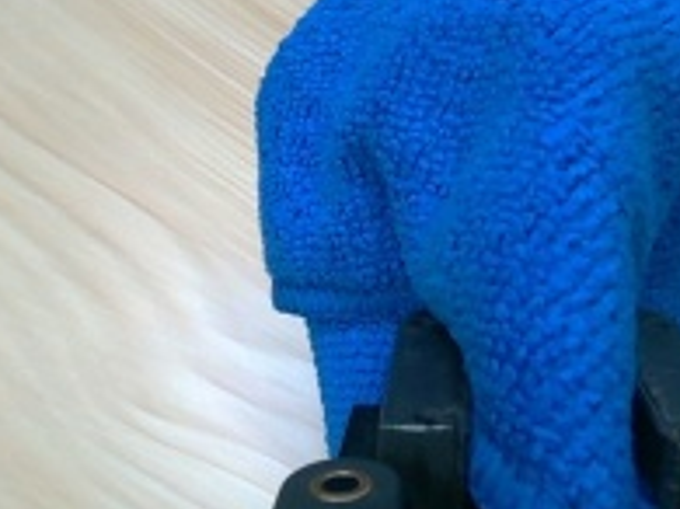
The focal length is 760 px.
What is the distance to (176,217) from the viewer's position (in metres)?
0.213

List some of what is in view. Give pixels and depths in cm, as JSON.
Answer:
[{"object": "crumpled blue terry cloth", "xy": [570, 196], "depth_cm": 8.0}]

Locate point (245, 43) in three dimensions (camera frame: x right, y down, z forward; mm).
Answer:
(-28, -66, 255)

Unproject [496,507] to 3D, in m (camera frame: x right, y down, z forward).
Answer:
(0.016, 0.027, 0.076)

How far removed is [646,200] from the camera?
0.084 meters

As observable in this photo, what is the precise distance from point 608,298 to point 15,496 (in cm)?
14.3

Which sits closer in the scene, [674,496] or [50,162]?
[674,496]

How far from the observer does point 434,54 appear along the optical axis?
96mm

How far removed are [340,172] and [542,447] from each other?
0.051m

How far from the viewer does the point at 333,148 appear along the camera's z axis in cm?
11.1

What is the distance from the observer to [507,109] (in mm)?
87

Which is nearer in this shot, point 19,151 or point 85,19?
point 19,151

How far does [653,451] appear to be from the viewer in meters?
0.076

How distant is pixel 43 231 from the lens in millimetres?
218

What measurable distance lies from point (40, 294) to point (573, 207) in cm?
16.0

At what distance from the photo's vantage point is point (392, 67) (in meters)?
0.099

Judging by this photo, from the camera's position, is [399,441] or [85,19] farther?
[85,19]

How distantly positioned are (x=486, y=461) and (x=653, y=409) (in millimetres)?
19
